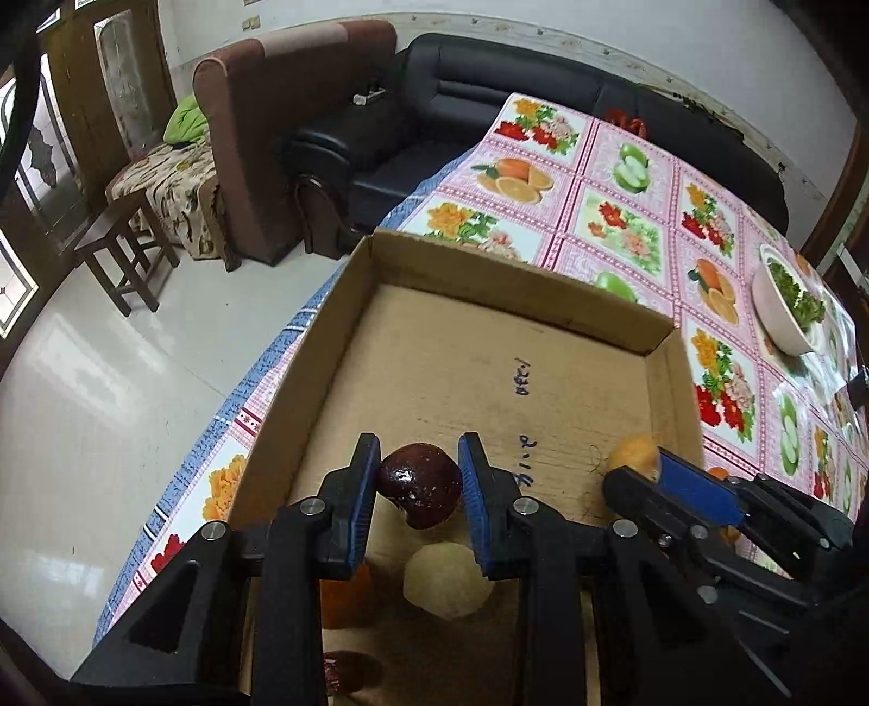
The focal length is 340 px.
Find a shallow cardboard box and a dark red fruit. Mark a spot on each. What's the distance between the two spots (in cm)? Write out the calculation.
Shallow cardboard box: pixel (489, 304), depth ≈ 19.9 cm
Dark red fruit: pixel (420, 485), depth ≈ 10.1 cm
Gap across the image ≈ 8.4 cm
Depth gap = 19.9 - 10.1 = 9.8 cm
Straight-line distance = sqrt(gap across the image^2 + depth gap^2) = sqrt(8.4^2 + 9.8^2) = 12.9 cm
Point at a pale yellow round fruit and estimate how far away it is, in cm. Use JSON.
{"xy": [447, 580], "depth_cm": 9.4}
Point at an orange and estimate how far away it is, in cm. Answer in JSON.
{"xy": [345, 598], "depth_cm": 9.4}
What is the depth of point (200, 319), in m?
1.163
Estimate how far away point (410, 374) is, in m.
0.174
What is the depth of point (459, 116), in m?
1.031
